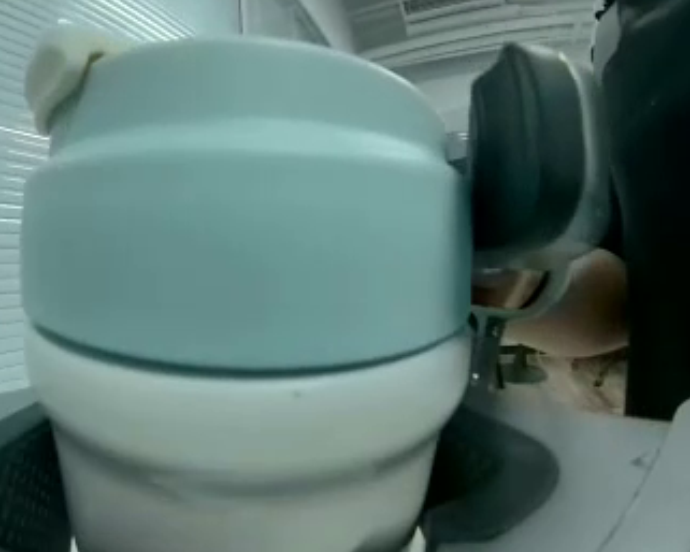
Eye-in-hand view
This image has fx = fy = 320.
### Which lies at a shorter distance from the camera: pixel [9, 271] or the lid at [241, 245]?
Pretty sure it's the lid at [241, 245].

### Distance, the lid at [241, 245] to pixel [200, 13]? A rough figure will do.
101 cm

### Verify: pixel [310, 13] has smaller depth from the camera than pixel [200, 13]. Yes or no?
no

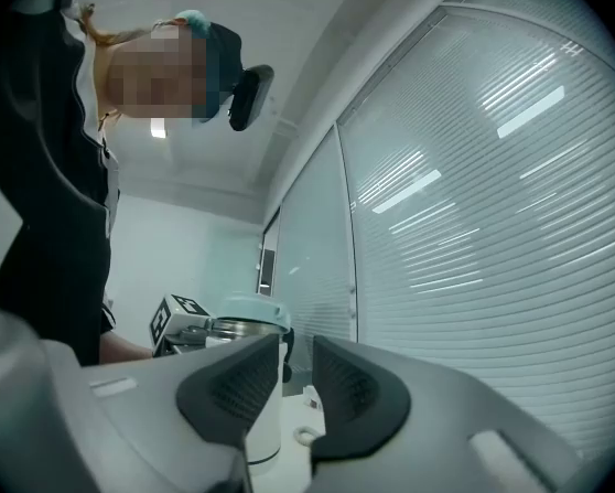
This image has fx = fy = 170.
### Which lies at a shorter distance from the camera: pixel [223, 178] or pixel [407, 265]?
Pretty sure it's pixel [407, 265].

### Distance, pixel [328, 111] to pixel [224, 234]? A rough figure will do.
211 cm

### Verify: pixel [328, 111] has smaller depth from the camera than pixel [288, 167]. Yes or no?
yes

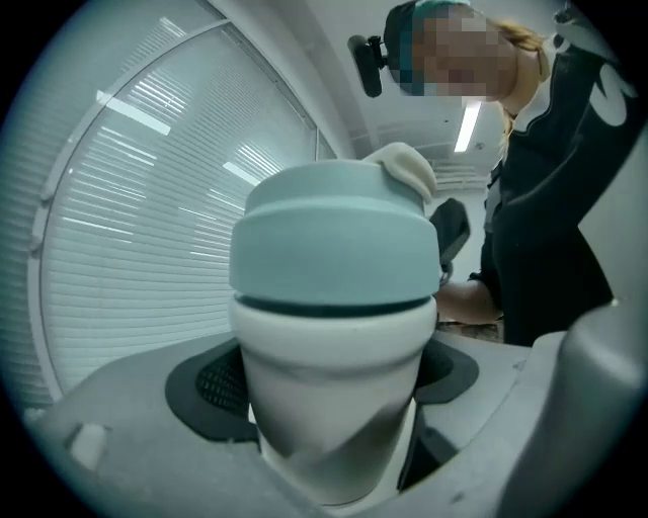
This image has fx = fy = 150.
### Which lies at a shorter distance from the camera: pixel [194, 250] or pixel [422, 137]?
Pretty sure it's pixel [194, 250].

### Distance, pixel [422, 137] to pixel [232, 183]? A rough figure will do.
306 cm

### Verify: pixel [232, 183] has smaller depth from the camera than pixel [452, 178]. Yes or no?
yes

